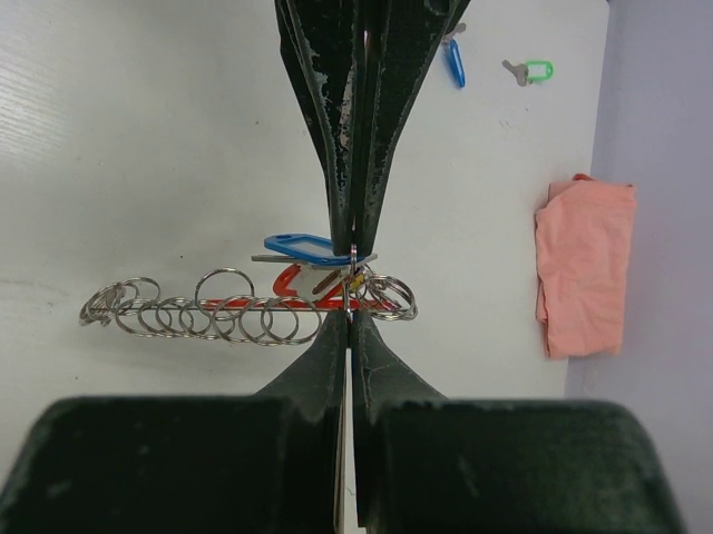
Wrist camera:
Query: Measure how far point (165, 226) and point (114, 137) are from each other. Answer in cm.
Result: around 5.7 centimetres
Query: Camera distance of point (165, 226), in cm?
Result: around 26.3 centimetres
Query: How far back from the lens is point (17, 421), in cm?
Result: around 21.9 centimetres
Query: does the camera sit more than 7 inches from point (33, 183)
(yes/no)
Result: yes
